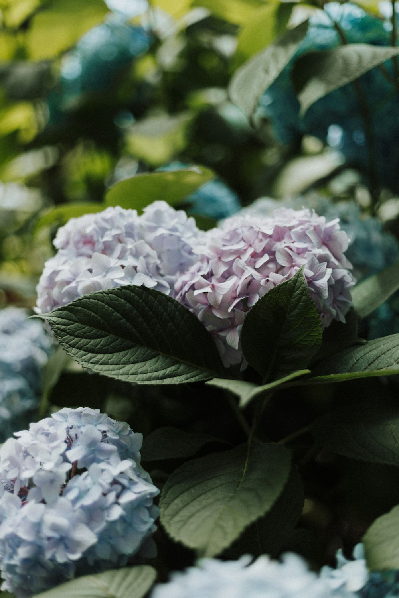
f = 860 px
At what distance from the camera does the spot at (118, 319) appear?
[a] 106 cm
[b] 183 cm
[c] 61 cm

c

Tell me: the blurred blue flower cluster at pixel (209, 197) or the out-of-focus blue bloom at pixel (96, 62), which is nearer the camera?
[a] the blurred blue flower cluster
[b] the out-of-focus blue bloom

a

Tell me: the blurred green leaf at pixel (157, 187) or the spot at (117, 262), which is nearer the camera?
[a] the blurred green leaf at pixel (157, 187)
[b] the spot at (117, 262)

b

